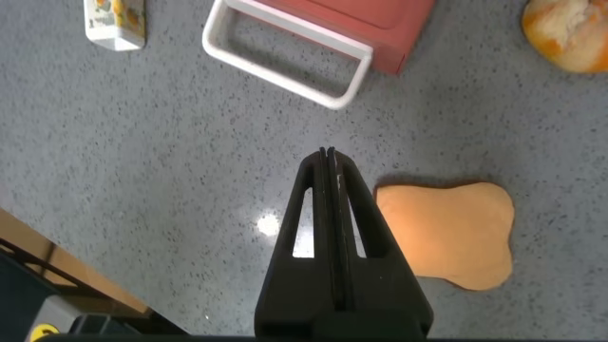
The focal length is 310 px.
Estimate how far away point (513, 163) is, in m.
0.274
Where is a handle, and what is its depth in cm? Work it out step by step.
Pixel: (283, 82)
Edge pixels: (207, 19), (361, 82)
Size in pixels = √((361 - 207)² + (82 - 19)²) = 166 px
Physical size ≈ 15.1 cm
Depth = focal length × physical size / size in pixels = 310 × 15.1 / 166 = 28.2 cm
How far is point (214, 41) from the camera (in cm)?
28.4
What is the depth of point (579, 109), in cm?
26.2
